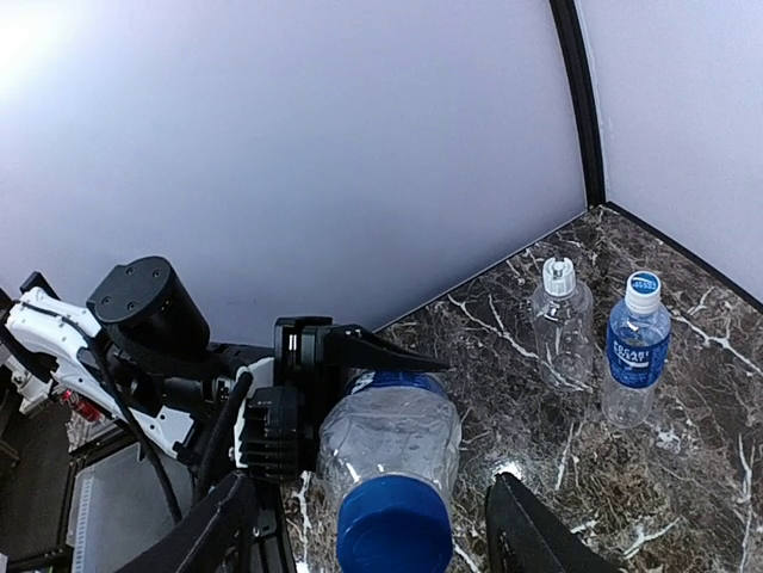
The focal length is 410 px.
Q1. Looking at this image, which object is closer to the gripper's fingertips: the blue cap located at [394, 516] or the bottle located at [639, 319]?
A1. the blue cap

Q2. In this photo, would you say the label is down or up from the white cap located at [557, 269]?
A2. down

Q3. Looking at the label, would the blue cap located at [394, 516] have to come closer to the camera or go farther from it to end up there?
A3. farther

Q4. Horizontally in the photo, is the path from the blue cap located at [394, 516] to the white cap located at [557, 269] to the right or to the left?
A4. right

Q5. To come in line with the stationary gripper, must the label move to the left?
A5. yes

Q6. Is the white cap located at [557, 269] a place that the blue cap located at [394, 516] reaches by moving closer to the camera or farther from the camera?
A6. farther

